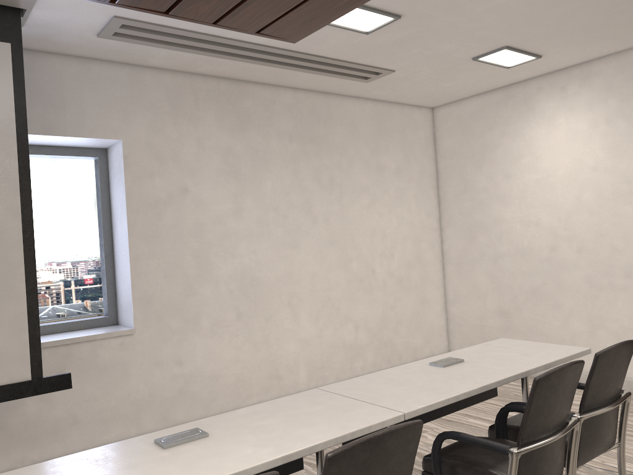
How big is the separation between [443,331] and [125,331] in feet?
11.9

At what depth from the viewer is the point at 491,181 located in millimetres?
5736

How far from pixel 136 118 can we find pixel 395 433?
3419mm

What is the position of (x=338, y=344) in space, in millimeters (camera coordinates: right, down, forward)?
(212, 1036, 5306)

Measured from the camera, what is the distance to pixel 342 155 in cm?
545

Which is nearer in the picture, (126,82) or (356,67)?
(126,82)

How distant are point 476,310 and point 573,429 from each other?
3.66 metres

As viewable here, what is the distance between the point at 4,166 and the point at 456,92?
4268mm

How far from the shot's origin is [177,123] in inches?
173

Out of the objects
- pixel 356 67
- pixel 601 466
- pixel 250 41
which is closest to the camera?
pixel 601 466

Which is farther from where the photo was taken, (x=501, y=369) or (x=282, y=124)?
(x=282, y=124)

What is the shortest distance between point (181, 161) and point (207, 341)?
1.47 metres

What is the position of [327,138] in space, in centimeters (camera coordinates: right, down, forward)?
(11, -97, 535)

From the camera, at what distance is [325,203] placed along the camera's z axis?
17.4 feet

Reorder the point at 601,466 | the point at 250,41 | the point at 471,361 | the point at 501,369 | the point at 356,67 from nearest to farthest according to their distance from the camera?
the point at 501,369
the point at 471,361
the point at 601,466
the point at 250,41
the point at 356,67

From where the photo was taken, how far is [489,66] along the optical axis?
4854mm

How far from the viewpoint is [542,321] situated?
5358mm

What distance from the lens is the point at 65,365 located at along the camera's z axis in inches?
150

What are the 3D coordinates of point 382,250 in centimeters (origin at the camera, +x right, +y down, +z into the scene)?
(69, 13, 572)

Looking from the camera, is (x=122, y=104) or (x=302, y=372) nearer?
(x=122, y=104)

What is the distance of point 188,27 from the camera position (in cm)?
357

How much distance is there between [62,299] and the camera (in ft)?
13.8

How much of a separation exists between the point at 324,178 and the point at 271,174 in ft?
2.02
